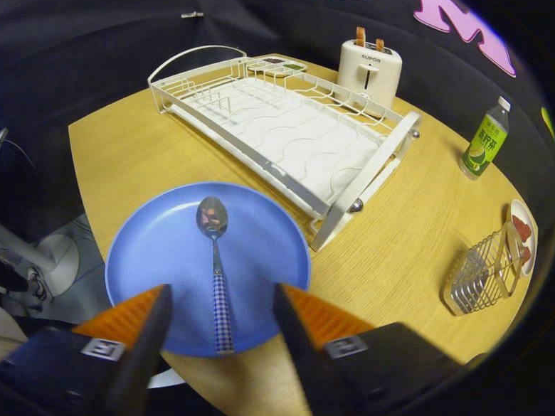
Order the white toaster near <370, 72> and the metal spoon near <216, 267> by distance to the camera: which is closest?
the metal spoon
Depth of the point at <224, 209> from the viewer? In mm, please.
The camera is 240 mm from the point at <224, 209>.
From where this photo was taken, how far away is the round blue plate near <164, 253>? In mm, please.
Close to 207 mm.
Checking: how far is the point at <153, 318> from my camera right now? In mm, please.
Depth: 89 mm.
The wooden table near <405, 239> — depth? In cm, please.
That's 26.5 cm.
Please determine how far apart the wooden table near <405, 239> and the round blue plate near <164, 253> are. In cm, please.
I get 28.2 cm.
